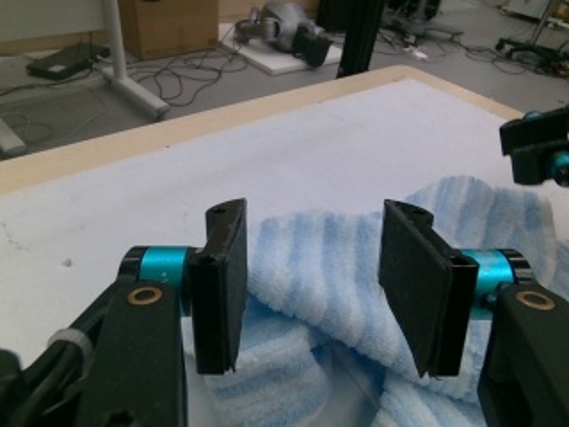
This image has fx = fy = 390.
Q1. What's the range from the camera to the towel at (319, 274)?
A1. 0.20 meters

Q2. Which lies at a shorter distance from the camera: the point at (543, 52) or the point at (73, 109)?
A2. the point at (73, 109)

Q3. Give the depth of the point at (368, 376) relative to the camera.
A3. 0.21 meters

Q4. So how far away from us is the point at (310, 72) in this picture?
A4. 2.37 meters

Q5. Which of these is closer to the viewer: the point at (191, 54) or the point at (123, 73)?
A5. the point at (123, 73)

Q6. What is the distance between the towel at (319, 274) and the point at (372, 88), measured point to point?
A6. 0.44 meters

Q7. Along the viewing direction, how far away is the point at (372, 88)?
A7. 0.56 meters

